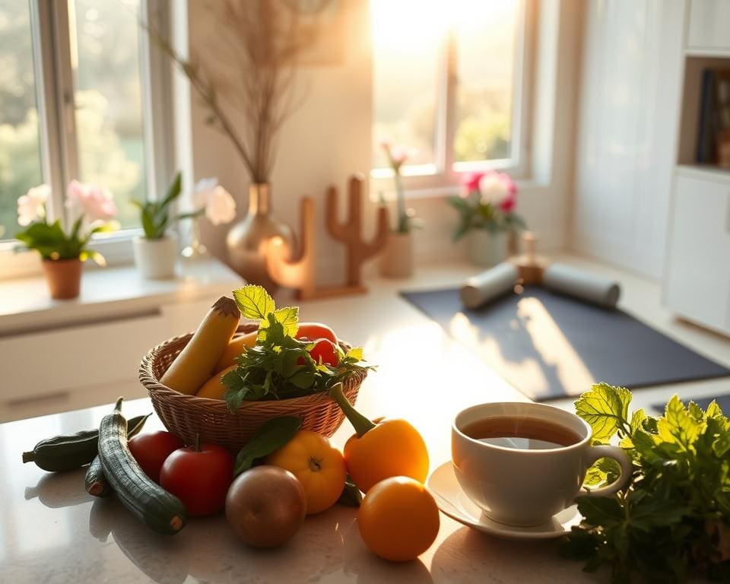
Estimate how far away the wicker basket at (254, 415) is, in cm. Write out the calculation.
Edge pixels: (138, 376), (343, 421)
True size ≈ 23.4 cm
Size in the image = √((343 - 138)² + (421 - 376)²) = 210 px
Focal length ≈ 940 px
Depth = focal length × true size / size in the image = 940 × 23.4 / 210 = 104.7 cm
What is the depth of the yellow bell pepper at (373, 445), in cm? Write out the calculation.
Edge pixels: (341, 383), (363, 492)
True size ≈ 12.3 cm
Size in the image = √((363 - 341)² + (492 - 383)²) = 111 px
Depth = focal length × true size / size in the image = 940 × 12.3 / 111 = 104.2 cm
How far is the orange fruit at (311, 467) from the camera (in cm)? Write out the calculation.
Edge pixels: (289, 441), (337, 501)
True size ≈ 8.3 cm
Size in the image = √((337 - 289)² + (501 - 441)²) = 77 px
Depth = focal length × true size / size in the image = 940 × 8.3 / 77 = 101.3 cm
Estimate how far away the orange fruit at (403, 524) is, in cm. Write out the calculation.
Edge pixels: (398, 476), (398, 562)
True size ≈ 8.5 cm
Size in the image = 562 - 476 = 86 px
Depth = focal length × true size / size in the image = 940 × 8.5 / 86 = 92.9 cm
